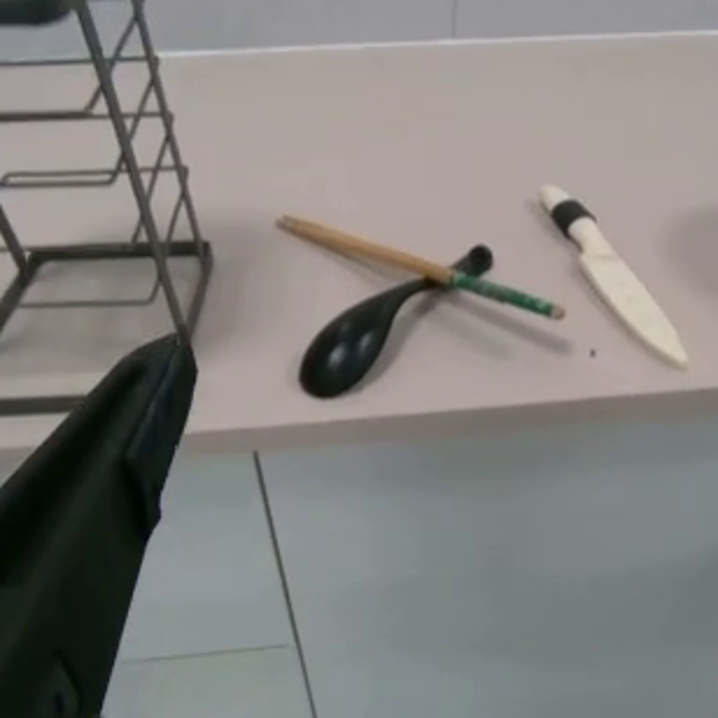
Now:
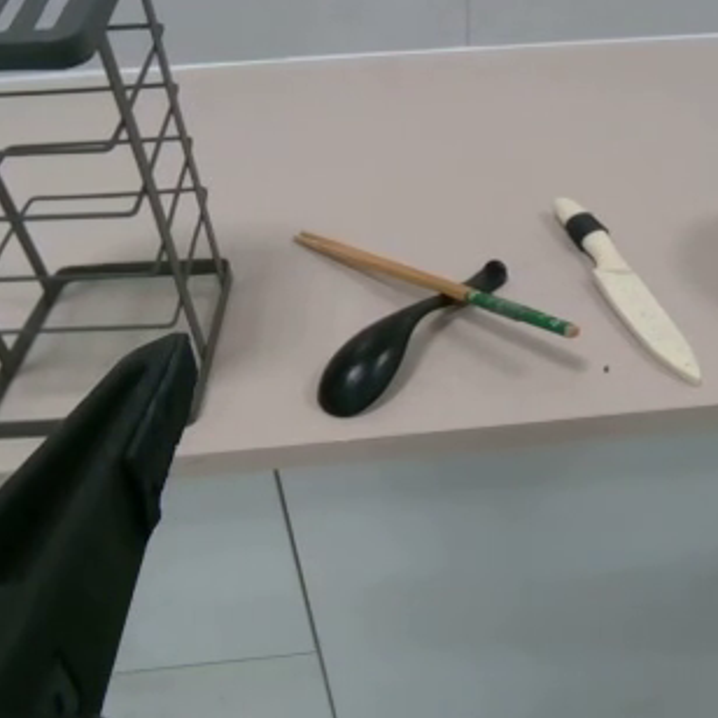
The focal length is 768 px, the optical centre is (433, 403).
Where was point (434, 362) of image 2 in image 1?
[418, 344]
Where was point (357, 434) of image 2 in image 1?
[340, 415]
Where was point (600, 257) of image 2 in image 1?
[586, 244]
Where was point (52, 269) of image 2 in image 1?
[27, 246]
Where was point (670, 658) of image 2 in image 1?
[653, 652]
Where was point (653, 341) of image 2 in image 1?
[640, 325]
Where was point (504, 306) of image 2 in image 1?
[490, 289]
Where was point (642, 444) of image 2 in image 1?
[628, 429]
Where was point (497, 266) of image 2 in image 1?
[483, 251]
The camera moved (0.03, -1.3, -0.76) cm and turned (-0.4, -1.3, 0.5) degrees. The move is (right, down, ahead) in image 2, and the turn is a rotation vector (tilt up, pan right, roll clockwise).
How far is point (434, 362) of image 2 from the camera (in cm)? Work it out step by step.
Match in image 1: (418, 344)
Lens distortion: small
Without the rotation = (418, 344) rotated by (0.4, 1.3, -0.5) degrees = (435, 339)
Disparity in y = 339 - 362 = -23 px
Pixels from centre = 339 - 403 = -64 px
Depth = (focal length * move down - pixels from centre * move ahead) / disparity = (768 * (-1.3) - (-64) * (-0.76)) / (-23) = (-998.4 - 48.64) / (-23) = -1047.04 / (-23) = 45.5 cm
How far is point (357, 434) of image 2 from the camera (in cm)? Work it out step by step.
Match in image 1: (340, 415)
Lens distortion: small
Without the rotation = (340, 415) rotated by (0.4, 1.3, -0.5) degrees = (358, 410)
Disparity in y = 410 - 434 = -24 px
Pixels from centre = 410 - 403 = 7 px
Depth = (focal length * move down - pixels from centre * move ahead) / disparity = (768 * (-1.3) - 7 * (-0.76)) / (-24) = (-998.4 - (-5.32)) / (-24) = -993.08 / (-24) = 41.4 cm
